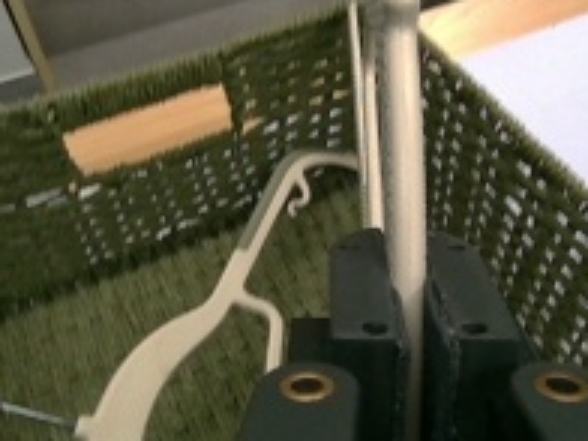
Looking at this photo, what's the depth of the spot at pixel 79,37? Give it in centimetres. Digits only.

165.0

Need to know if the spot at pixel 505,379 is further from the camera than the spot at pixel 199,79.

no

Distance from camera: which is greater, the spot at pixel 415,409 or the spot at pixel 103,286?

spot at pixel 103,286

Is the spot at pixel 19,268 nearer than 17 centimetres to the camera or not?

no

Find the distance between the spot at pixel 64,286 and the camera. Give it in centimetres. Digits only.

36.3

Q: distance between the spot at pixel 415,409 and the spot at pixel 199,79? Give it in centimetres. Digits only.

25.6

